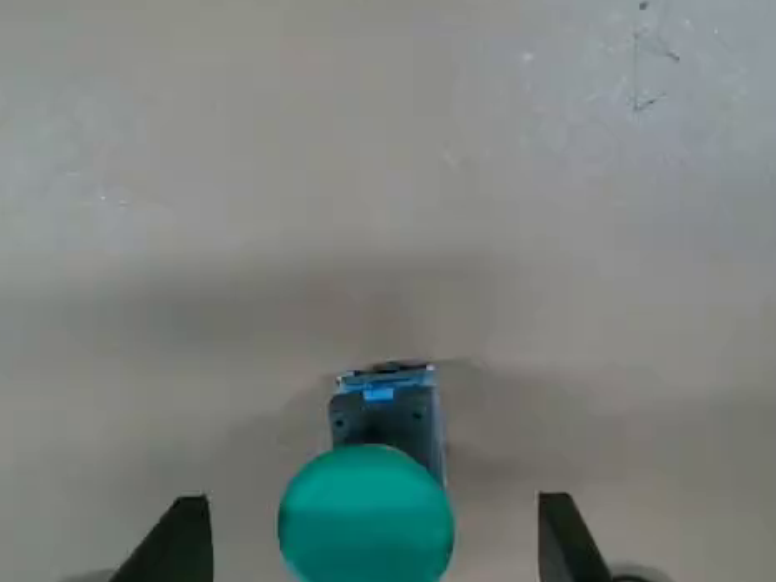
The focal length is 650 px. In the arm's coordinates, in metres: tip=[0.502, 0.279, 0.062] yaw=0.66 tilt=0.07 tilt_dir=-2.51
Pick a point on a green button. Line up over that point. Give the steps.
Green button: pixel (367, 526)
Where the gripper would land: (379, 505)
Gap right in the image ≈ 0.000 m
Gap up in the image ≈ 0.005 m (as if seen from straight overhead; perspective puts the point's pixel below the landing spot)
Image right, in the arm's axes = (cos(yaw), sin(yaw)) = (cos(0.66), sin(0.66)) = (0.790, 0.613)
Image up, in the arm's axes = (-sin(yaw), cos(yaw)) = (-0.613, 0.790)
Move = gap right × image right + gap up × image up = 0.000 × (0.790, 0.613) + 0.005 × (-0.613, 0.790) = (-0.003, 0.004) m
Target = tip + move = (0.502, 0.279) + (-0.003, 0.004) = (0.499, 0.283) m
Length of the move = √((-0.003)² + 0.004²) = 0.005 m
Lined up to begin with (within 0.02 m)? 0.005 < 0.02, so yes
